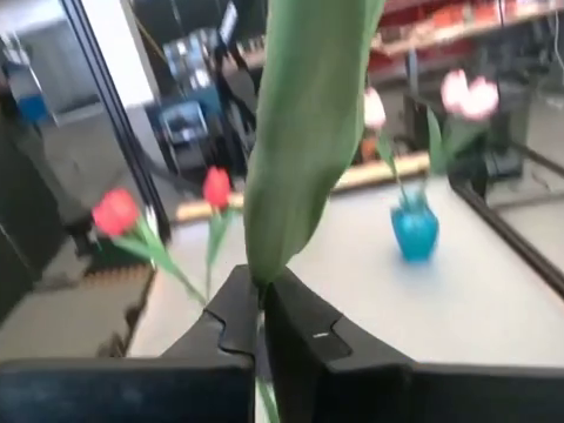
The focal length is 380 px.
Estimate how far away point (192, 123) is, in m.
2.879
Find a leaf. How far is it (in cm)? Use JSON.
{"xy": [322, 31], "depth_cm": 8.2}
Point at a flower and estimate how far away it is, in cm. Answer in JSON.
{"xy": [115, 212], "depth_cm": 51.1}
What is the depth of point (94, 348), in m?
1.982
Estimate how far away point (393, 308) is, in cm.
63.0
